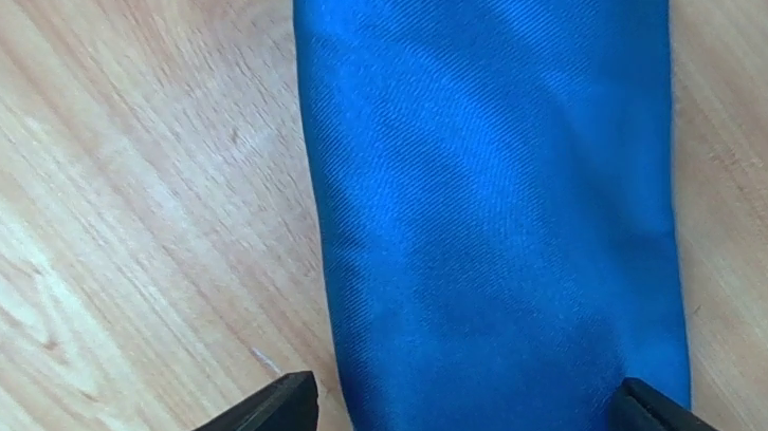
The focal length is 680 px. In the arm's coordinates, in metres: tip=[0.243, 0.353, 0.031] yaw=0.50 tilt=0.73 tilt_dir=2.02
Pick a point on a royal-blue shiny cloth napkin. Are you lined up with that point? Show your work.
Royal-blue shiny cloth napkin: pixel (485, 41)
Spot straight below the gripper: (461, 393)
Offset right in the picture ≈ 0.006 m
Offset up in the picture ≈ 0.073 m
Picture right, in the arm's axes = (cos(yaw), sin(yaw)) = (cos(0.50), sin(0.50)) = (0.878, 0.479)
Picture up, in the arm's axes = (-sin(yaw), cos(yaw)) = (-0.479, 0.878)
Move = offset right * picture right + offset up * picture up = 0.006 * (0.878, 0.479) + 0.073 * (-0.479, 0.878) = (-0.030, 0.067) m
Target = tip + move = (0.243, 0.353) + (-0.030, 0.067) = (0.213, 0.420) m
Length of the move = sqrt((-0.030)^2 + 0.067^2) = 0.073 m
Lined up (within 0.02 m)? 0.073 >= 0.02, so no
